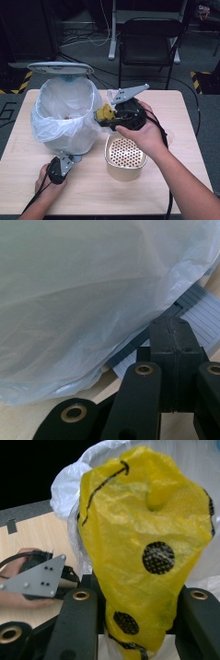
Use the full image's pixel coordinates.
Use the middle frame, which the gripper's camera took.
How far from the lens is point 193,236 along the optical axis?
3.36 inches

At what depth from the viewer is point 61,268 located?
64 millimetres

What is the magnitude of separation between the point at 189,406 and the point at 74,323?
5.5 centimetres

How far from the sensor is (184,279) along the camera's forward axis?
0.095 metres

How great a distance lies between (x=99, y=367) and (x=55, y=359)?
2.3cm

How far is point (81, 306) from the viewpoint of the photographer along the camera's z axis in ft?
0.283

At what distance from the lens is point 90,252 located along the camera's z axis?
6.2 centimetres

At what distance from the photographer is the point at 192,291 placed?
4.64 inches

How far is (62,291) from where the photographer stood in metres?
0.074

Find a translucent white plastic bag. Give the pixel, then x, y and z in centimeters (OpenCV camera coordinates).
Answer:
[52, 280], at (-1.6, -1.4, 6.7)

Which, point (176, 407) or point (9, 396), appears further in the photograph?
point (9, 396)

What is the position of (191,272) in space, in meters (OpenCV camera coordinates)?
(0.037, -0.026, 0.093)

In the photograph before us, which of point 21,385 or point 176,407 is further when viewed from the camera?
point 21,385

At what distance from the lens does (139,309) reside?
98 millimetres

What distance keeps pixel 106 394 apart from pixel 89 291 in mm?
70

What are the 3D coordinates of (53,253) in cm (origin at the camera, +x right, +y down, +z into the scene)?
(-1.4, -2.0, 5.9)

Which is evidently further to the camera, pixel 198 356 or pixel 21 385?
pixel 21 385
